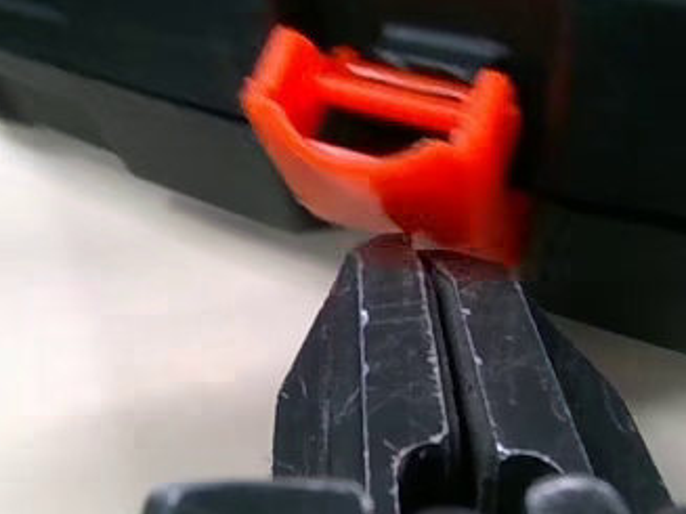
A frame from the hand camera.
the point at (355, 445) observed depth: 60 millimetres.
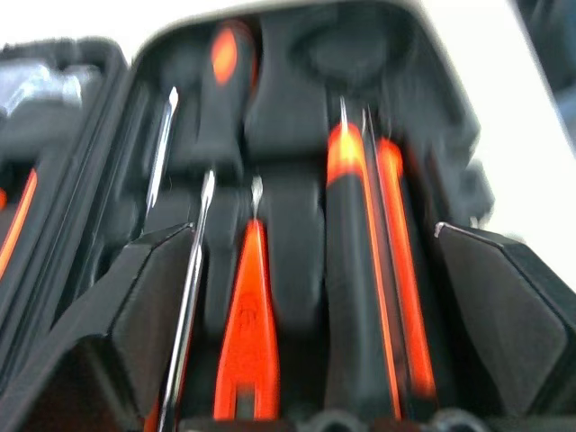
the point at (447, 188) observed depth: 114 millimetres.
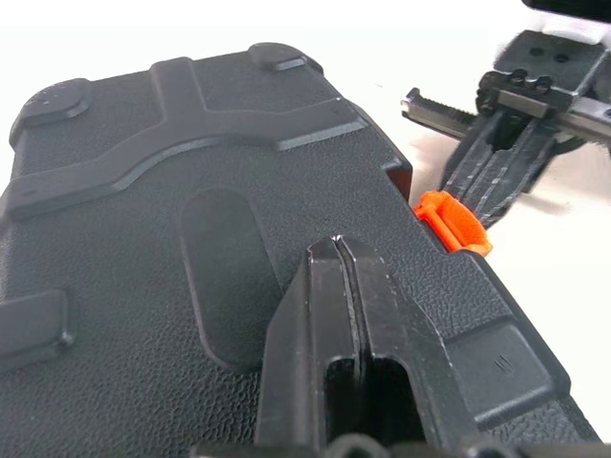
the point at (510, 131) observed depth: 156 millimetres.
